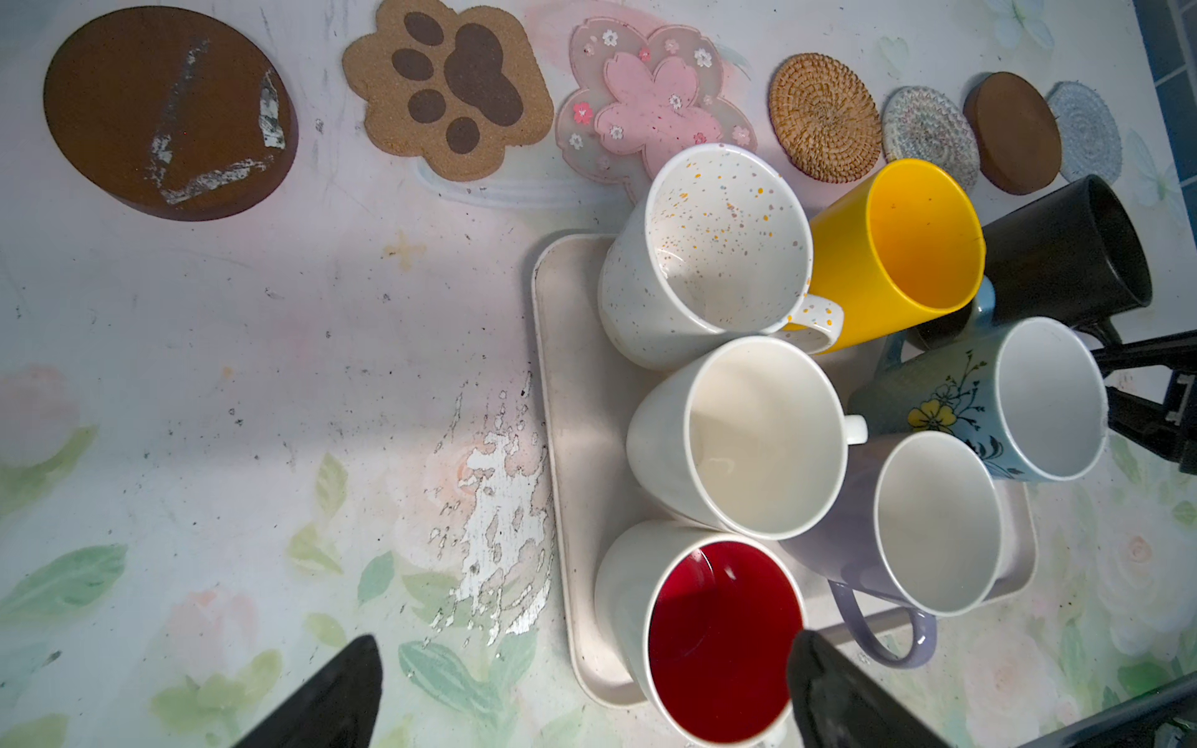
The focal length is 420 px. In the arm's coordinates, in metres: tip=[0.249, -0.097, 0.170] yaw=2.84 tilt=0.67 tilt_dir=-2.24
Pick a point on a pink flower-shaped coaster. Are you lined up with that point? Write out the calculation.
Pink flower-shaped coaster: at (646, 107)
Where the gripper would land if it went straight down: (514, 529)
Offset right in the picture: about 0.089 m
Offset up in the picture: about 0.274 m
Picture right, in the arm's axes = (cos(yaw), sin(yaw)) = (cos(2.84), sin(2.84)) = (-0.955, 0.297)
Picture up, in the arm's axes = (-sin(yaw), cos(yaw)) = (-0.297, -0.955)
Move = offset right * picture right + offset up * picture up = 0.089 * (-0.955, 0.297) + 0.274 * (-0.297, -0.955) = (-0.166, -0.235) m
New position = tip + move = (0.249, -0.097) + (-0.166, -0.235) = (0.083, -0.332) m
Length of the move = sqrt((-0.166)^2 + (-0.235)^2) = 0.288 m
Lined up (within 0.02 m)? 0.288 >= 0.02, so no
